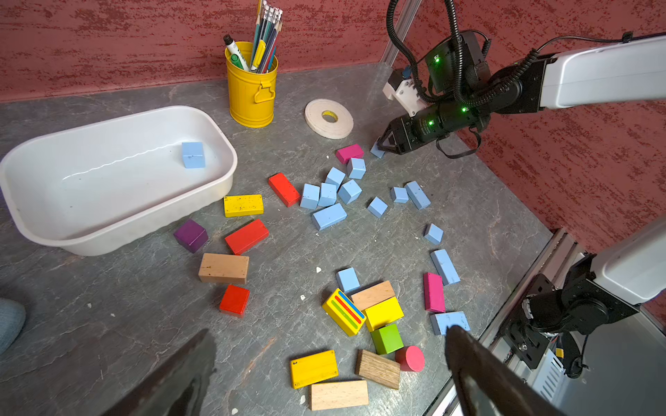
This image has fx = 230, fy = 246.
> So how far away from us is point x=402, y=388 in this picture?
330 millimeters
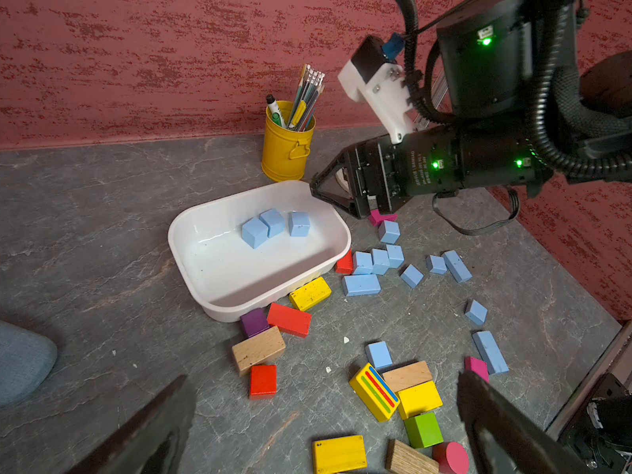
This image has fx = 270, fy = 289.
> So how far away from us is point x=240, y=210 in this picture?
435 millimeters
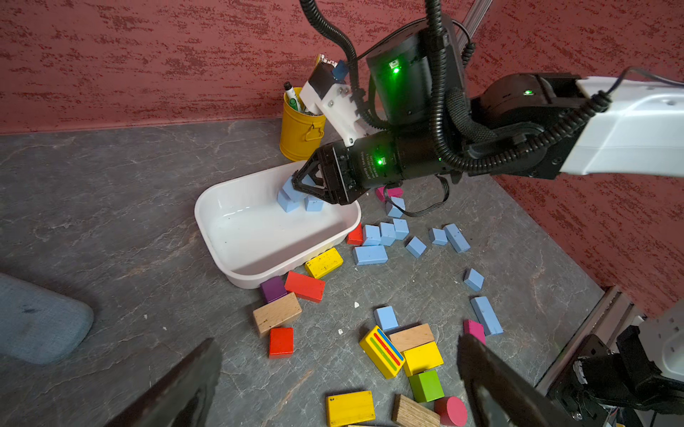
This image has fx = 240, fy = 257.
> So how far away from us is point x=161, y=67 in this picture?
443 millimeters
